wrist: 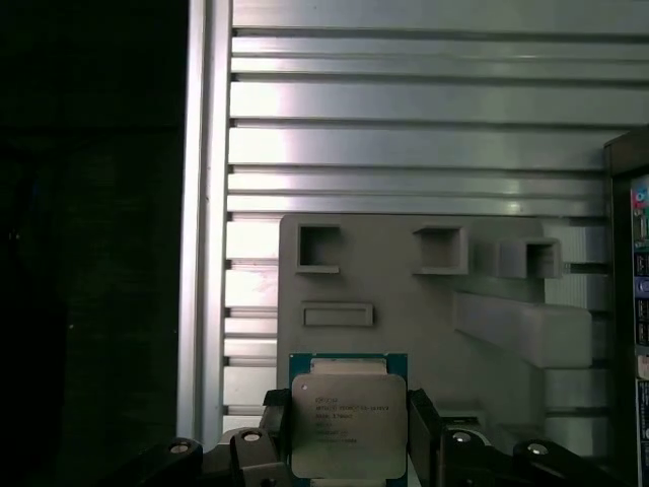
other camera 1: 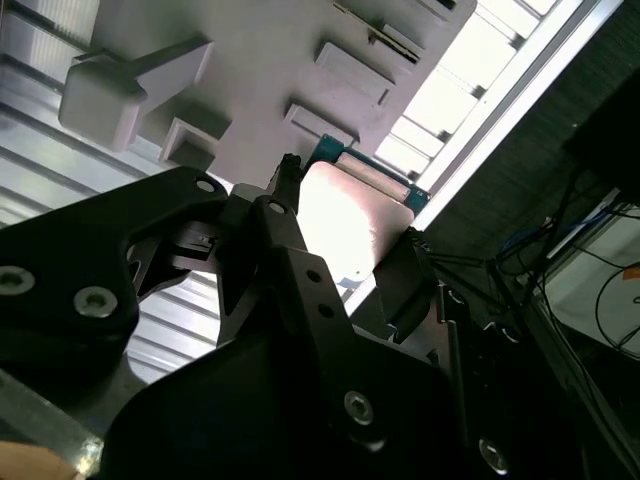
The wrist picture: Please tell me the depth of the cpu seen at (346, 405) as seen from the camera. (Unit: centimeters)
14.8

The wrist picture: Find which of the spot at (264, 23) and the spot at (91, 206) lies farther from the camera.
spot at (91, 206)

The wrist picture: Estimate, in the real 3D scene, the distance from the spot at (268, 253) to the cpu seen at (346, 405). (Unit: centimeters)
20.3

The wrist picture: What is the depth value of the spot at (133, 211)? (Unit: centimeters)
116.8

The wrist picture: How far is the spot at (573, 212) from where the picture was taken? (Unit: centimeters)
33.9

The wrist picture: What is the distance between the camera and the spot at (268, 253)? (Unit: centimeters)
33.6

